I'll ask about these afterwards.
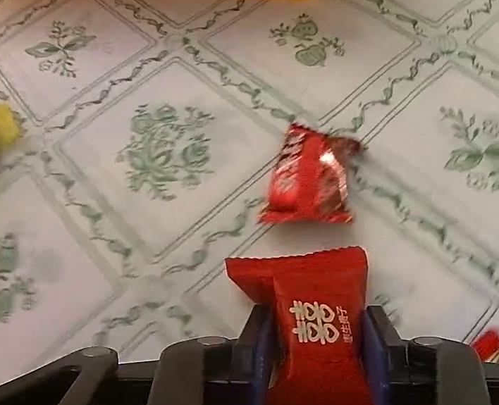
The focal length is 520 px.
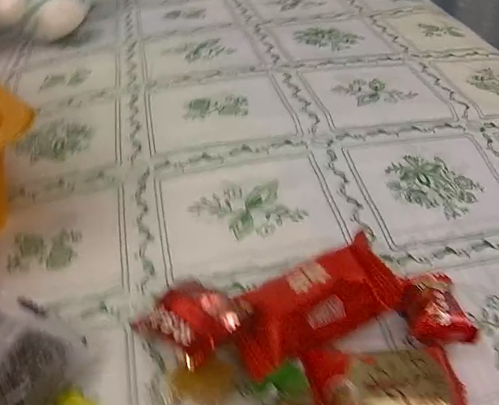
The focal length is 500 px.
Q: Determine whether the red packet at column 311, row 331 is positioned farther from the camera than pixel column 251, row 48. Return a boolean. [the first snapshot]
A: false
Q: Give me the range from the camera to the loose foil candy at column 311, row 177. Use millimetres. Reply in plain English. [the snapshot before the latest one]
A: Depth: 185mm.
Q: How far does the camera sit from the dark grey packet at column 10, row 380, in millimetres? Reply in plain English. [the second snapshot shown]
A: Around 157mm.
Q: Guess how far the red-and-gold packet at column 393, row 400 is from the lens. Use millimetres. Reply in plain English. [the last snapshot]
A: Somewhere near 138mm.
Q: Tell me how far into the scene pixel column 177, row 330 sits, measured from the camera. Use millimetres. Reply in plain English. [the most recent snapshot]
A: Roughly 175mm from the viewpoint.
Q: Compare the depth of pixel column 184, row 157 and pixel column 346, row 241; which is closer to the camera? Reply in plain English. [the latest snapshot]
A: Pixel column 346, row 241 is the nearer one.
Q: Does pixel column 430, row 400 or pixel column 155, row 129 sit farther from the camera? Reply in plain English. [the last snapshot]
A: Pixel column 155, row 129.
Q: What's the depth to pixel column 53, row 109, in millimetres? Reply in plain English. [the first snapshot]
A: Depth: 242mm.
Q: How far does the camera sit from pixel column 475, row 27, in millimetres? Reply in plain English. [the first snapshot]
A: That's 239mm.
